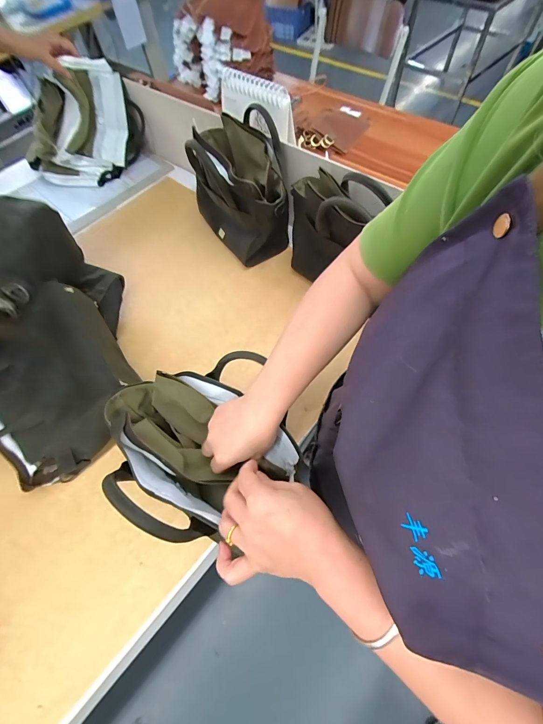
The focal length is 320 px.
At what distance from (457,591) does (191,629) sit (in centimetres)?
122.5

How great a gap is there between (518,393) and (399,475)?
0.09m

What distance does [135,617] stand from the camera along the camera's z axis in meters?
0.44

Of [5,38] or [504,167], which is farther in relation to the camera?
[5,38]

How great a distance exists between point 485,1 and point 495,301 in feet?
7.98

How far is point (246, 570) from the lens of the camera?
0.28m

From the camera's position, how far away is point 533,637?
15.0 cm

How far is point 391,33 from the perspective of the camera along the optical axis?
1188 mm

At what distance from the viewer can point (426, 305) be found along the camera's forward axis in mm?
209

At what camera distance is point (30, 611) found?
1.496 feet

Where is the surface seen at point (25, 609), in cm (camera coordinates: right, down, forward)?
(-35.5, 35.7, 45.7)

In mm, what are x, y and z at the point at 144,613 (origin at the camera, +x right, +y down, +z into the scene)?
(-177, 351, 440)

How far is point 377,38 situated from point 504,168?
5.097 feet

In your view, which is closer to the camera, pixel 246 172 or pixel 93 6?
pixel 246 172

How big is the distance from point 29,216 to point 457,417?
662 mm

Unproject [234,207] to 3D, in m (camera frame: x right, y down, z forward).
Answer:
(-0.074, -0.308, 0.628)

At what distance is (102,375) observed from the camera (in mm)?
488

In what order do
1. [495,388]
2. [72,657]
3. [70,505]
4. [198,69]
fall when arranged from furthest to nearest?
1. [198,69]
2. [70,505]
3. [72,657]
4. [495,388]

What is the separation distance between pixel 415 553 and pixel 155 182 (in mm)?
1013

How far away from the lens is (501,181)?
7.16 inches

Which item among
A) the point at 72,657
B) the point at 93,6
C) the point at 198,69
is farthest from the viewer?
the point at 93,6

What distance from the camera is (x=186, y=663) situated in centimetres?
101.2
